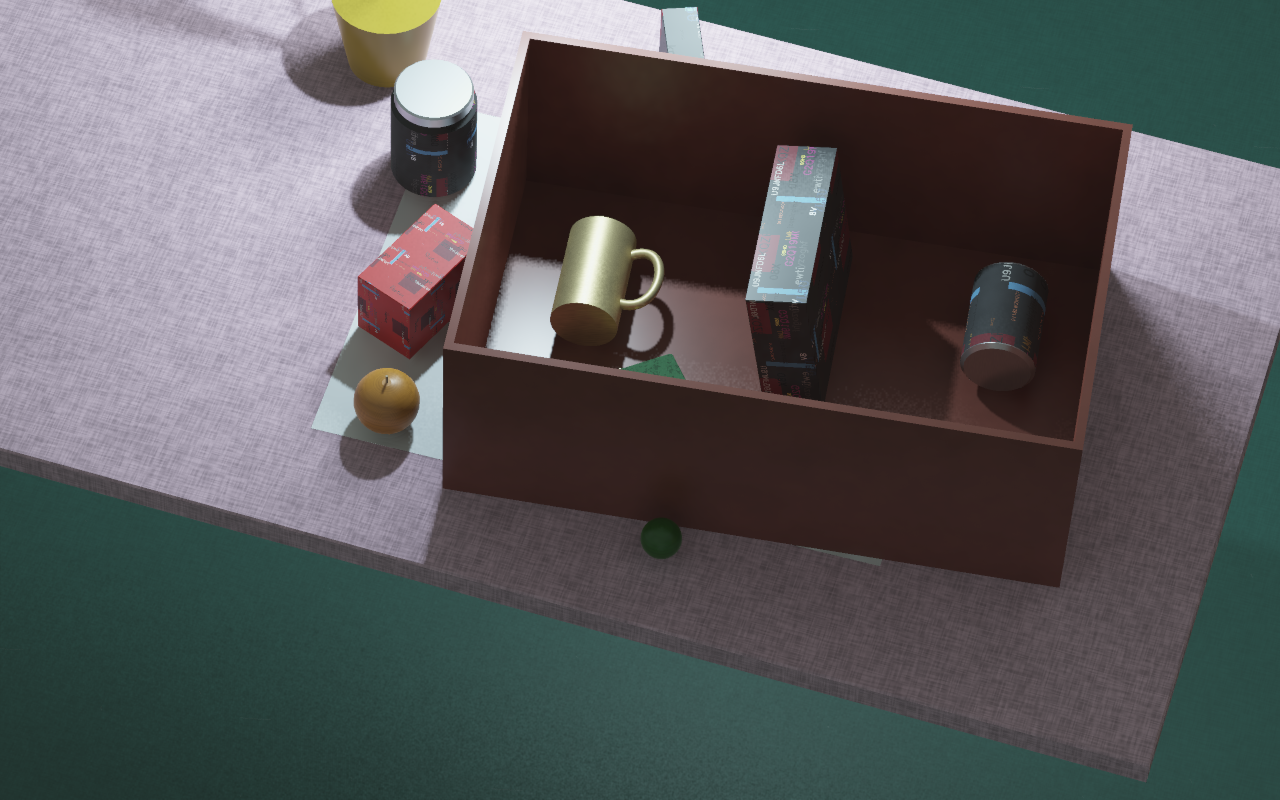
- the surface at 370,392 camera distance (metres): 5.02
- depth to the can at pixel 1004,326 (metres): 5.06
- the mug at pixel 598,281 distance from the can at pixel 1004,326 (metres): 0.40
